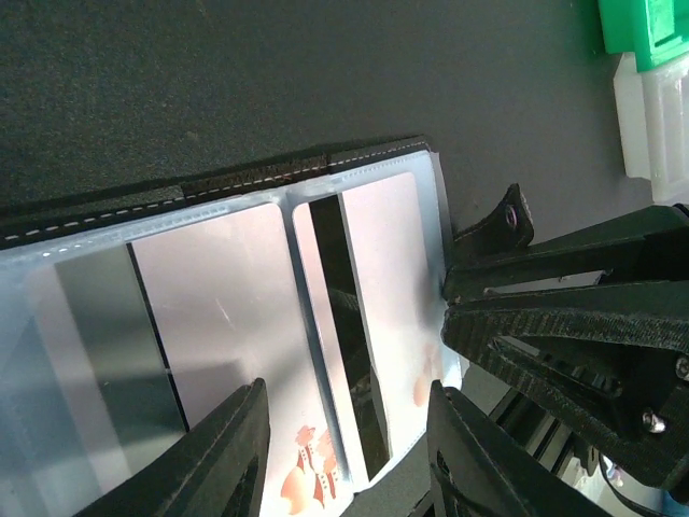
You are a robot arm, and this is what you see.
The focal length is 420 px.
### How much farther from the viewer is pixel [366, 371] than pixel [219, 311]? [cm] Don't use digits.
three centimetres

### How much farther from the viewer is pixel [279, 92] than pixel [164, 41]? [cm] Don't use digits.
two centimetres

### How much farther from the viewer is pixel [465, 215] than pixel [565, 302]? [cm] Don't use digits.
six centimetres

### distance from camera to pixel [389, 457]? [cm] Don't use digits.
thirteen centimetres

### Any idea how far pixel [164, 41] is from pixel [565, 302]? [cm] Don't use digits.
twelve centimetres

